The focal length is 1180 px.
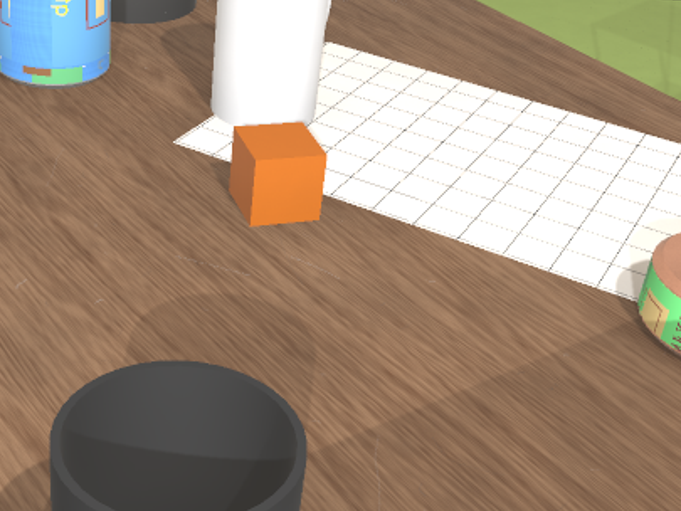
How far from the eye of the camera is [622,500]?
474 mm

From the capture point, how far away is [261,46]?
2.255 ft

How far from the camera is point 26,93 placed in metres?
0.73

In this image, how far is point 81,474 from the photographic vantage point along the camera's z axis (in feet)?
1.22

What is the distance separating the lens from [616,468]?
0.49 m

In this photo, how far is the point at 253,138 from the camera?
62.0 cm

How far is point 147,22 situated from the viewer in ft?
2.77
